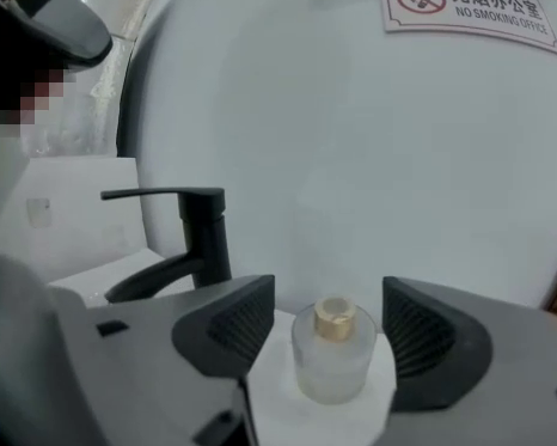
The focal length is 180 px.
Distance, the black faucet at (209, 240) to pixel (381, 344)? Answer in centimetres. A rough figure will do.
The black faucet at (209, 240) and pixel (381, 344) sit about 24 centimetres from each other.

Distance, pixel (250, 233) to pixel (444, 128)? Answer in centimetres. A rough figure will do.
Pixel (250, 233) and pixel (444, 128) sit about 29 centimetres from each other.

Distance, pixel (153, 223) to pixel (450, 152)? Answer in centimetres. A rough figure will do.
Pixel (153, 223) and pixel (450, 152) sit about 63 centimetres from each other.

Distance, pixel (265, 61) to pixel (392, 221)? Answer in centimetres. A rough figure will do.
Pixel (265, 61) and pixel (392, 221) sit about 29 centimetres from each other.

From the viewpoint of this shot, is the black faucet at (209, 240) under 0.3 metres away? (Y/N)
Y

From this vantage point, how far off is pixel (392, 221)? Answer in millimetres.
Relative to the camera, pixel (392, 221) sits at a depth of 171 millimetres.

